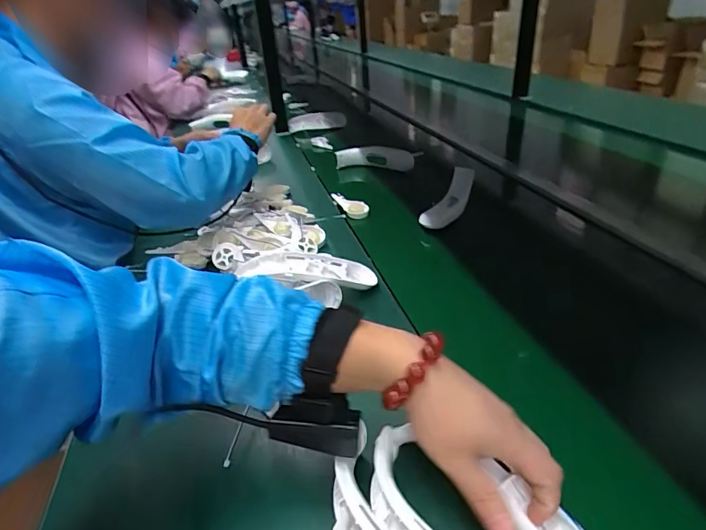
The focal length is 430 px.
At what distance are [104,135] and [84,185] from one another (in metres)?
0.081

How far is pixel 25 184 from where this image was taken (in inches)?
24.78

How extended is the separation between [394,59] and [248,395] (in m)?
2.076

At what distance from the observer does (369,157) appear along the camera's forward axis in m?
1.038

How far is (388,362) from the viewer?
311 mm

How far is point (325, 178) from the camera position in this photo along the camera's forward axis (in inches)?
46.14

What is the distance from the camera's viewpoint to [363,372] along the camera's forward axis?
0.317 meters

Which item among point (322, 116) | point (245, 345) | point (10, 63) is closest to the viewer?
point (245, 345)

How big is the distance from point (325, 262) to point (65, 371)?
1.343ft

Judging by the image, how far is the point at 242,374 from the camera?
0.319 metres

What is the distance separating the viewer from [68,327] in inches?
9.99

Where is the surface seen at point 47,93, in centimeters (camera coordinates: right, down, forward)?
(-41.6, -23.4, 59.0)

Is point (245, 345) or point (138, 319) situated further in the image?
point (245, 345)

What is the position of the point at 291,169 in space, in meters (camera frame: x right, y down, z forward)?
(-0.149, -0.233, 1.050)

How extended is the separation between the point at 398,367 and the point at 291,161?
0.881 meters

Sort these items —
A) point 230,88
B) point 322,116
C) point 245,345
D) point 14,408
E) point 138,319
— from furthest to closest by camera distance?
point 230,88 → point 322,116 → point 245,345 → point 138,319 → point 14,408

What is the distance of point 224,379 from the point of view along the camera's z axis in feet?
1.057

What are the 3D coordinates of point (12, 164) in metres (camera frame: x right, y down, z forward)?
(-0.480, -0.142, 0.609)

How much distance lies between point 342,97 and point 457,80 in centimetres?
83.6

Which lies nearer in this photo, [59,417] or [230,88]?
[59,417]

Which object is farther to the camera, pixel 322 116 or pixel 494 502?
pixel 322 116

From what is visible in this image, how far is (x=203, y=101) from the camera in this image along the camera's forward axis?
1667mm

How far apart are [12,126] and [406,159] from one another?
73.1 centimetres
